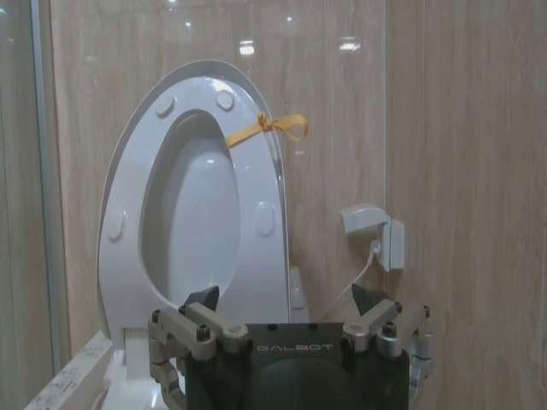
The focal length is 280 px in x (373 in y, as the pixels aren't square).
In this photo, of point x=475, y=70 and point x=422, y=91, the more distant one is point x=422, y=91.
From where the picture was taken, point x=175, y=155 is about 59.6 centimetres away.
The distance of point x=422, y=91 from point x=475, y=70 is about 18.2 centimetres.
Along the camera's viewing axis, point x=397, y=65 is 73.4 centimetres out.
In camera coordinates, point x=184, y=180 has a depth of 61.5 centimetres.
